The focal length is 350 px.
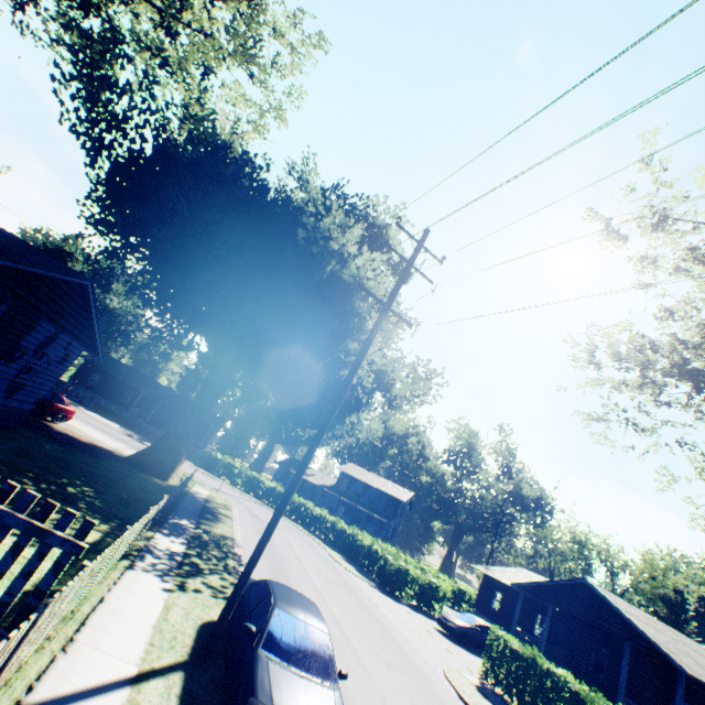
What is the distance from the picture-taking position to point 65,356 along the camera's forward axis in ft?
55.4

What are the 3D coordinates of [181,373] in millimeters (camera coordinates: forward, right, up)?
(78812, -38298, -4803)

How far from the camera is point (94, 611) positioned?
653 cm

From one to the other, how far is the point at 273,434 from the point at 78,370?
37.0m

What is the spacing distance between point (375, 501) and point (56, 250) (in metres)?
63.3

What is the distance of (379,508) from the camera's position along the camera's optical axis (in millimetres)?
51188

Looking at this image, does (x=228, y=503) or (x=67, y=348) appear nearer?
(x=67, y=348)

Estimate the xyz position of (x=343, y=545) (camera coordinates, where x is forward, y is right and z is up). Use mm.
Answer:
(32812, -872, -17996)

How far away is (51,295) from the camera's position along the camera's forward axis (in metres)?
13.6

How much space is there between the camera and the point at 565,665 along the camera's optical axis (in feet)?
83.6

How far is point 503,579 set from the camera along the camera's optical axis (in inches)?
1281

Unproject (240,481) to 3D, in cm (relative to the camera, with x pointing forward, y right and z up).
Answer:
(4053, -1286, -1488)

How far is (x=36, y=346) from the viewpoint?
14.6 metres

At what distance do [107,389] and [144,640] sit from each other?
53684mm

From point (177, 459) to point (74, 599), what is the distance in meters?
18.6

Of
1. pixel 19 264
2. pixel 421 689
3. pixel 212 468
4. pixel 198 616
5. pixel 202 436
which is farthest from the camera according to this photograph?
pixel 202 436

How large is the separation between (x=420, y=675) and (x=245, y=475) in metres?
32.0

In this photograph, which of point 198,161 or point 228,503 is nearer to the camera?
point 198,161

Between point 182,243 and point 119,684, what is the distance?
53.0ft

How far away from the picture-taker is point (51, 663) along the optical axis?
499 centimetres

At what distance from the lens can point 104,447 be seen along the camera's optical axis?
22281 mm

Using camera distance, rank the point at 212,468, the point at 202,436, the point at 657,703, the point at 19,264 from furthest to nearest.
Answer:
1. the point at 202,436
2. the point at 212,468
3. the point at 657,703
4. the point at 19,264

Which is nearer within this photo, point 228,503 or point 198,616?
point 198,616
